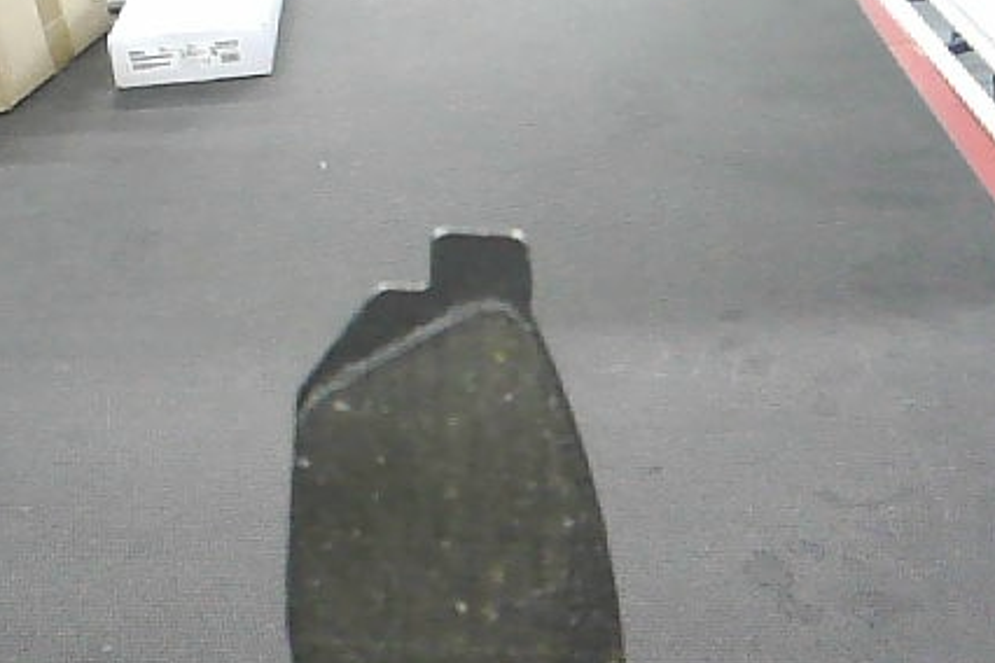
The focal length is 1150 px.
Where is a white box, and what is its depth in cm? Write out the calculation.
Pixel: (195, 22)
Opposite edges: (115, 25), (276, 25)
Size in the image = 276 − 115 = 161 px
True size ≈ 14.1 cm
Distance = focal length × true size ÷ size in the image = 1150 × 14.1 ÷ 161 = 100.7 cm
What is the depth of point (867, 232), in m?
0.704
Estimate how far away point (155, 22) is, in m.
1.017
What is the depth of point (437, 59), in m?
1.027
